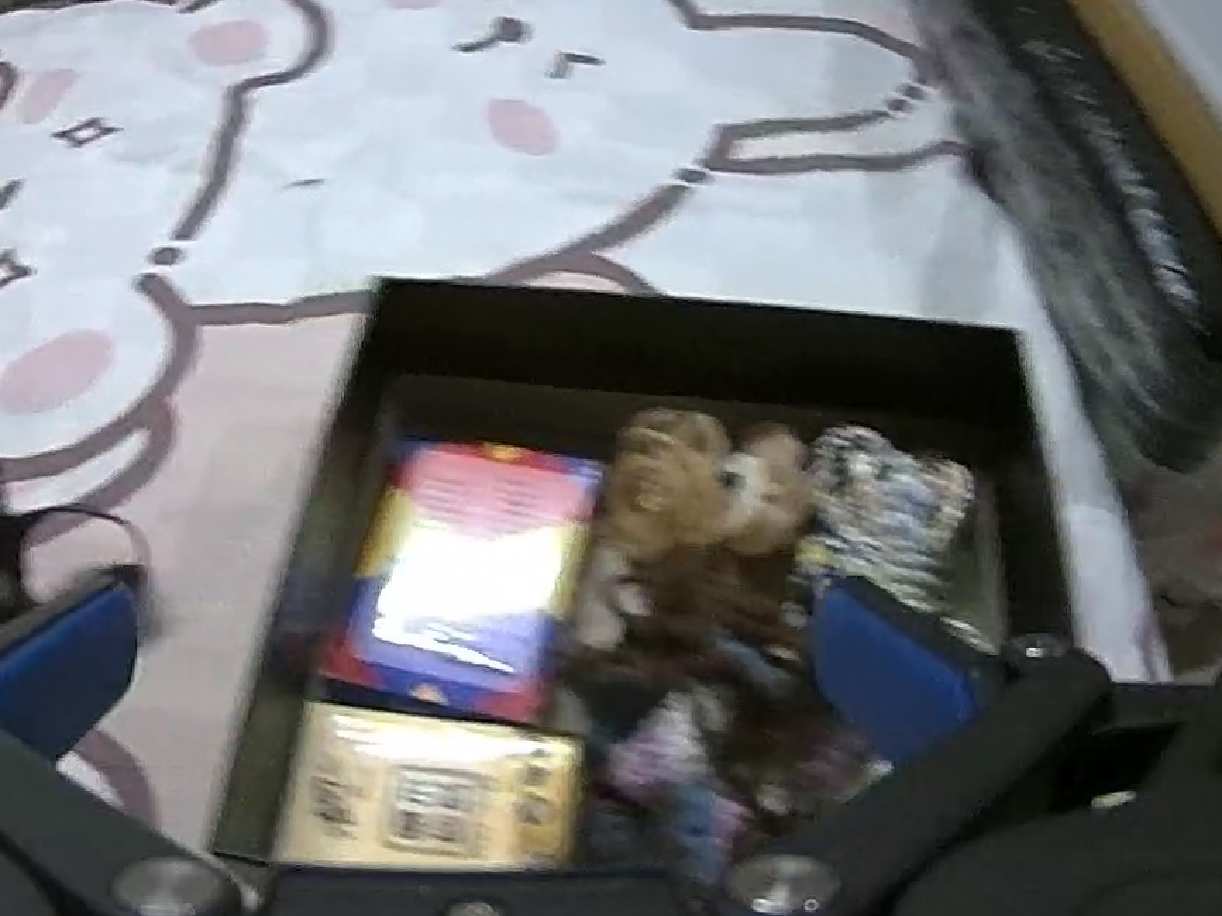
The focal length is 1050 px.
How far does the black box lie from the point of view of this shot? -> Somewhere near 0.332 metres.
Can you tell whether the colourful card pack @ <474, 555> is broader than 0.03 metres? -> yes
